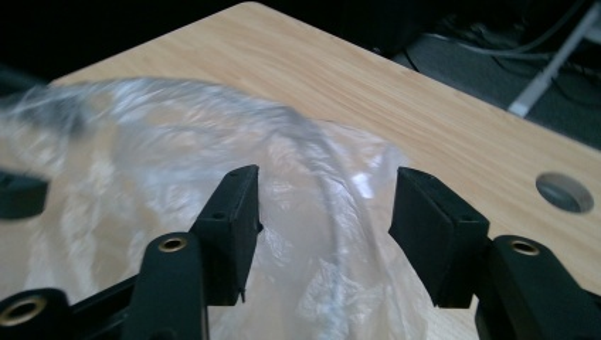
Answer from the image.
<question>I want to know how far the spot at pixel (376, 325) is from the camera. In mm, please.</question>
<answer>221</answer>
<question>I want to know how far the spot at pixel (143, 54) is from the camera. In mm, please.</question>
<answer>448</answer>
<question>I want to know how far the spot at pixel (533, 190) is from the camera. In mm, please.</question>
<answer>302</answer>
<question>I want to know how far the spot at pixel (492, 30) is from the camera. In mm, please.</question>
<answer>1809</answer>
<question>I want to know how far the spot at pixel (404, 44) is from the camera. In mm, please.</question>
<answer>1651</answer>
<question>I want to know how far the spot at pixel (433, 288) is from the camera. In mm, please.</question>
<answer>78</answer>
